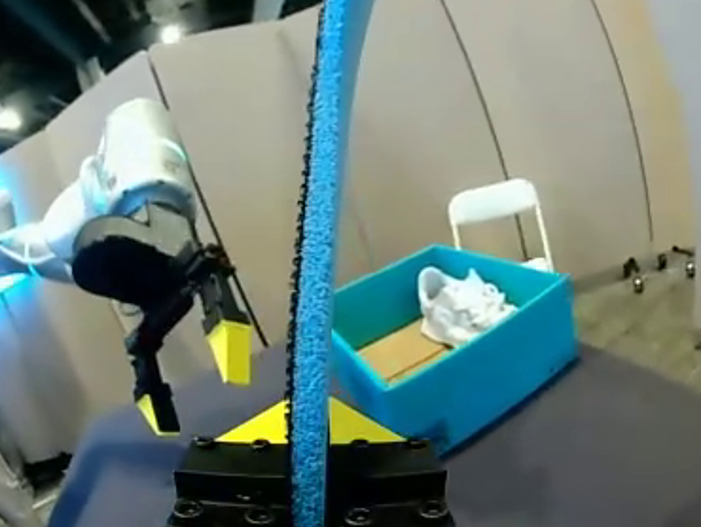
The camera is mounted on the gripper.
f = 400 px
Question: I'm checking: the surface at (252, 131) further than 0.8 m from the camera? (yes/no)
Answer: yes

Question: Give me the range from the camera to the surface at (74, 127). I need it in m.
Answer: 1.51

Question: depth of the surface at (237, 148)
I need it in m.
Answer: 1.63

Question: Camera distance of the surface at (603, 298), in m?
Answer: 1.89

Question: distance from camera to the surface at (444, 203), in m?
Answer: 1.96

Question: Estimate the distance that separates the surface at (74, 127) and the surface at (603, 298). I need it in m.
Answer: 2.88

Question: Please report the distance between the lens and the surface at (396, 25). I need it in m.
Answer: 1.70

